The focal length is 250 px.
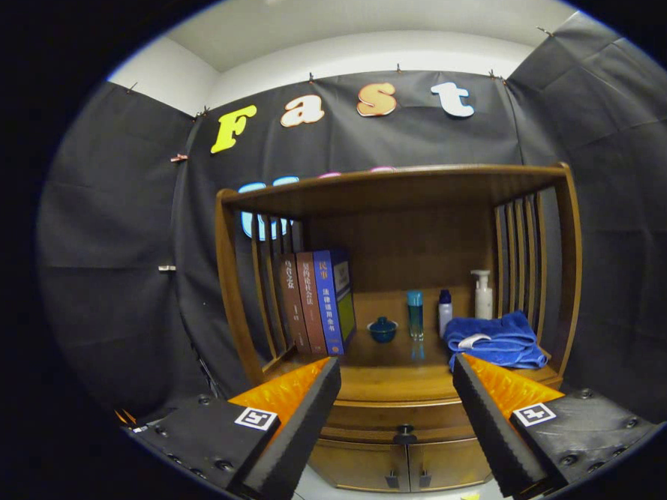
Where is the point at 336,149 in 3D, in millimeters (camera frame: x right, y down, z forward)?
(-9, -517, 1030)

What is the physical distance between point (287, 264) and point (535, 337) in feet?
1.694

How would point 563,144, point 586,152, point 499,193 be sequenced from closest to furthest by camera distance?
point 499,193, point 586,152, point 563,144

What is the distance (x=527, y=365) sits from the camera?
26.6cm

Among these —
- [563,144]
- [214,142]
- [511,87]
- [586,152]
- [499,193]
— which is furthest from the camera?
[214,142]

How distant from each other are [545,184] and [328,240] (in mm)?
546

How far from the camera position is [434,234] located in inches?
23.48

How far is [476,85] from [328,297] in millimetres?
1402

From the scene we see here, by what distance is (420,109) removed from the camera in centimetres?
94.2

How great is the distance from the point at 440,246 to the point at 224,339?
119.2 centimetres

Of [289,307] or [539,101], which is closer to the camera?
[289,307]

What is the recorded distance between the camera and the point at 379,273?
2.108ft

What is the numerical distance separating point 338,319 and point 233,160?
43.69 inches

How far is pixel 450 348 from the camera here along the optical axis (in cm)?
35.5

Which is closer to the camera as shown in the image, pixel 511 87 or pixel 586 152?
pixel 586 152

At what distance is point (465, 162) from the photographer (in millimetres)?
871

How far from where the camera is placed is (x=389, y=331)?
1.710 ft

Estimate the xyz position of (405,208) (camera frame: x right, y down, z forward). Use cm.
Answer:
(17.4, -11.8, 58.0)

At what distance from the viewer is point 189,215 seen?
1.179 metres

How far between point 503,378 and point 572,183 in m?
0.351

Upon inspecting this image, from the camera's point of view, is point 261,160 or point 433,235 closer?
point 433,235

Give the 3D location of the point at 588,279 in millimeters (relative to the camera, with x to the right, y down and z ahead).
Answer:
(891, 121, 511)

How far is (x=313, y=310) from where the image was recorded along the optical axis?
0.519 metres
